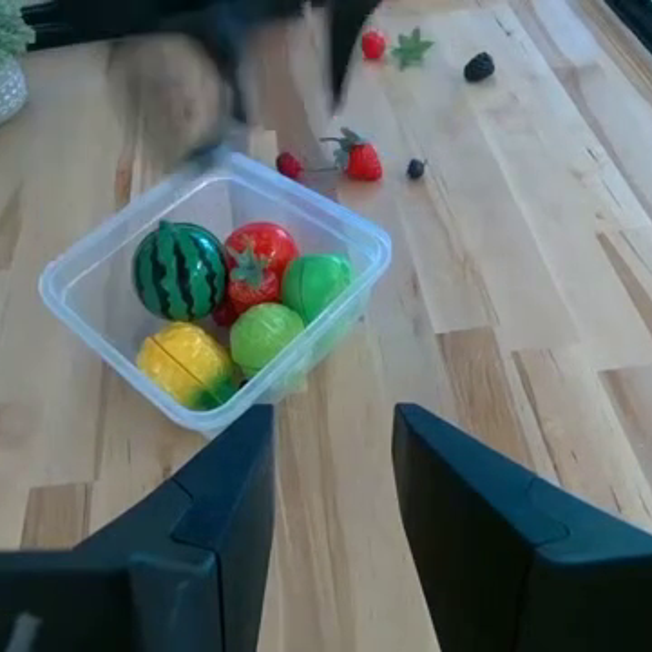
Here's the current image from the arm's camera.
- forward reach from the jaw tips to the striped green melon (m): 0.27
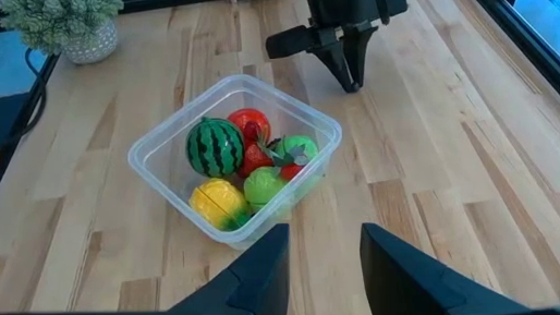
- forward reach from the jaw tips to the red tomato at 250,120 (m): 0.30
